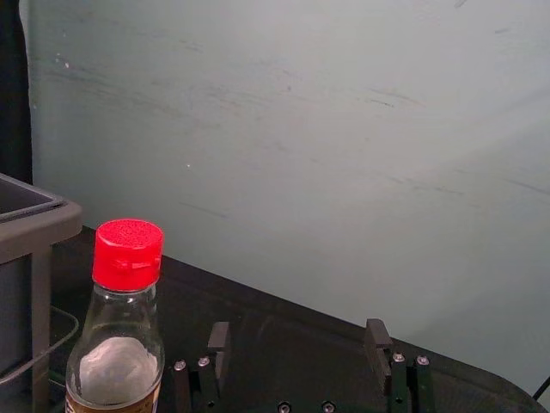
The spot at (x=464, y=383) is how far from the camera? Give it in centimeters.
36.5 centimetres
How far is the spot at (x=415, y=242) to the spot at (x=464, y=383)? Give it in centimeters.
32.7 centimetres
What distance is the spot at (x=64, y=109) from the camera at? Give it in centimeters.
75.9 centimetres
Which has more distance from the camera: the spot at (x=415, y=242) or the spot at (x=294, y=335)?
the spot at (x=415, y=242)
